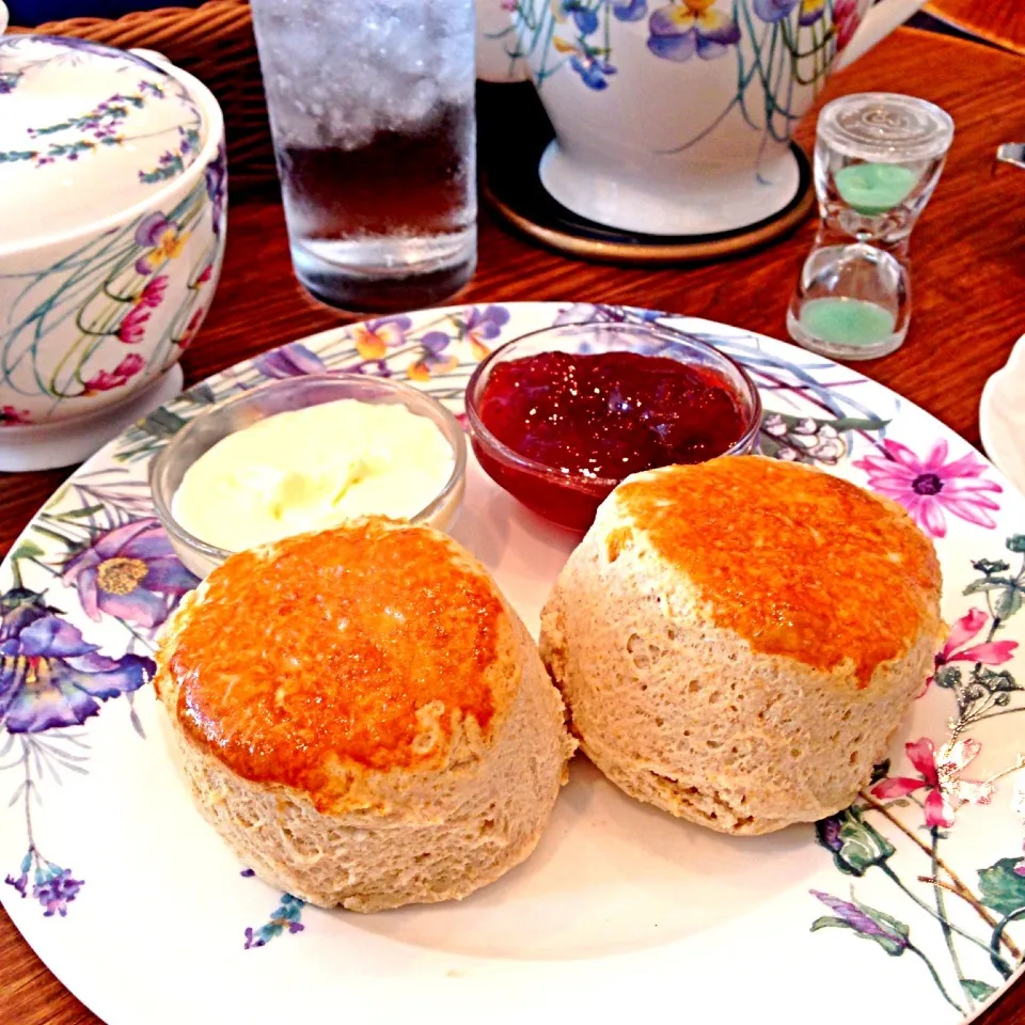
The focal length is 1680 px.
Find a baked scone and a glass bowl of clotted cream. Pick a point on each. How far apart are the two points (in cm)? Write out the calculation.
Baked scone: pixel (363, 716), depth ≈ 29.4 cm
Glass bowl of clotted cream: pixel (305, 463), depth ≈ 37.6 cm
Difference across the image ≈ 5.1 cm
Depth difference = 37.6 - 29.4 = 8.2 cm
Straight-line distance = √(difference across the image² + depth difference²) = √(5.1² + 8.2²) = 9.7 cm
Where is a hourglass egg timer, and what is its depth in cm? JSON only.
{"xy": [866, 221], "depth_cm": 43.4}
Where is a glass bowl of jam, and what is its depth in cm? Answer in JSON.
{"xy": [603, 411], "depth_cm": 38.1}
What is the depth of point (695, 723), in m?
0.310
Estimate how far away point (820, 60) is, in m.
0.439
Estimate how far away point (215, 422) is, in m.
0.390
